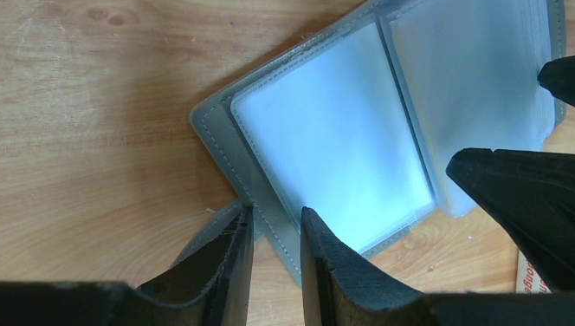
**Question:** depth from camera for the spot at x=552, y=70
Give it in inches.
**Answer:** 6.0

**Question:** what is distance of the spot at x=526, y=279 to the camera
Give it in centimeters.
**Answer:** 22.3

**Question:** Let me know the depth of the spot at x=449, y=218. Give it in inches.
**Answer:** 7.7

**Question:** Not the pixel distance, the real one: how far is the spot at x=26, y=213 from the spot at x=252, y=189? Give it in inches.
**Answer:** 3.1

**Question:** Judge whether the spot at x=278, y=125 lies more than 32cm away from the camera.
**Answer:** no

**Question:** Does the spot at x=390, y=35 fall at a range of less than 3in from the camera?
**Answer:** no

